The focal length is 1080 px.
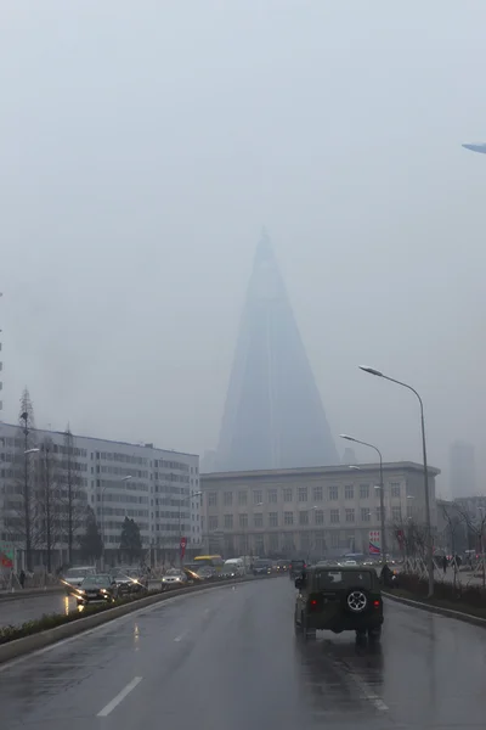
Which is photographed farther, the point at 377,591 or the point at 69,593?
the point at 69,593

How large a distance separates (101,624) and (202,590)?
32769mm

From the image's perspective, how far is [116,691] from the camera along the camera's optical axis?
15.7 meters

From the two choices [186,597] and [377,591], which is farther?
[186,597]

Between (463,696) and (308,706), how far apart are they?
220 centimetres

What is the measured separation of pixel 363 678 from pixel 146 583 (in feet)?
174

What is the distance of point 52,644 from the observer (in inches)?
988

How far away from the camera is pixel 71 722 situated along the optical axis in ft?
42.1

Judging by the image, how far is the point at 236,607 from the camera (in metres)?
42.6

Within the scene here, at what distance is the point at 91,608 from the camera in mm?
34344

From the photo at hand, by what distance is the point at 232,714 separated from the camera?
13.3 m

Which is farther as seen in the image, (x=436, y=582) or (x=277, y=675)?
(x=436, y=582)

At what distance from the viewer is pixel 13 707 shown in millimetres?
14344

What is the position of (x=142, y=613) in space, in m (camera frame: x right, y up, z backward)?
(-3.59, -8.90, -38.69)

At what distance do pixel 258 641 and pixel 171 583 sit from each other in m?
47.7

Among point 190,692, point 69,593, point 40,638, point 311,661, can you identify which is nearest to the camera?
point 190,692

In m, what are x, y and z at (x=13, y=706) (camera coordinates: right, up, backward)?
(-3.06, -4.56, -14.45)

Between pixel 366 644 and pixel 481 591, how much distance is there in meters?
11.3

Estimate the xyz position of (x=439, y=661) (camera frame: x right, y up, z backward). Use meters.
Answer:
(3.54, -5.33, -19.47)

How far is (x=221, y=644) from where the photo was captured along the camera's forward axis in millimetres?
24734

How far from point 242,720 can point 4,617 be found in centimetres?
2742

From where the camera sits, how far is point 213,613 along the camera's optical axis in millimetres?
38031

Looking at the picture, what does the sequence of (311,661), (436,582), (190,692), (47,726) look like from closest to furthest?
(47,726)
(190,692)
(311,661)
(436,582)
